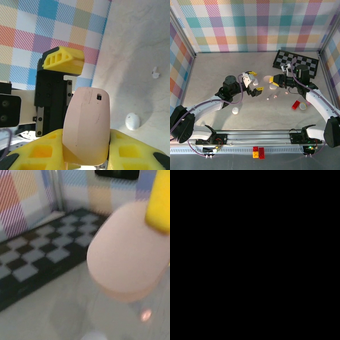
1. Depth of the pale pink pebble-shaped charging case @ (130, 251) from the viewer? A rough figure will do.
0.11m
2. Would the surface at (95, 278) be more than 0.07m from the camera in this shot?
yes
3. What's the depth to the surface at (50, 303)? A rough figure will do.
0.45m
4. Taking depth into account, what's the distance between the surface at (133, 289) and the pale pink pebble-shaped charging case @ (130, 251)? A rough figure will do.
0.02m
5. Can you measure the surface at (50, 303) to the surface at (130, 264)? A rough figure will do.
0.36m
